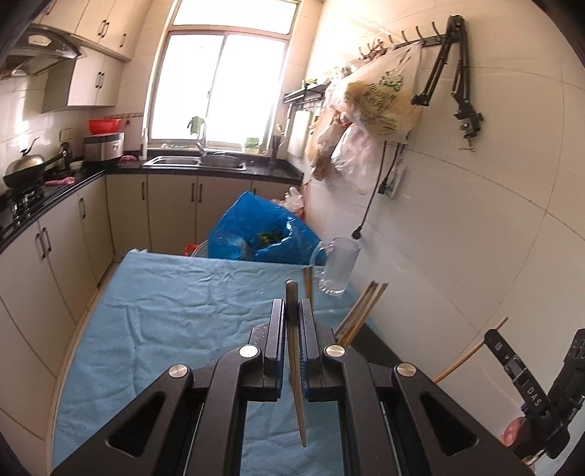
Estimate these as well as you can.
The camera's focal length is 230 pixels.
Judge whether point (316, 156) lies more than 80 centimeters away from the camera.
Yes

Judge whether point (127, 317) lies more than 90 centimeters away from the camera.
No

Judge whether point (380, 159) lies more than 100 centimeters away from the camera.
No

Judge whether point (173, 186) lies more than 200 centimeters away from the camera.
No

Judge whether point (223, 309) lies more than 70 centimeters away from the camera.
No

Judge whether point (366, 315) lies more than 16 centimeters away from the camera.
Yes

